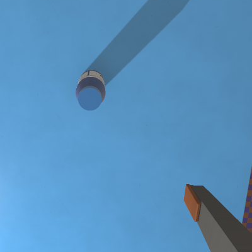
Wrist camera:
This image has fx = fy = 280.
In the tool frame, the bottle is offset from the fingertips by 0 centimeters right, 1 centimeter up and 21 centimeters forward.
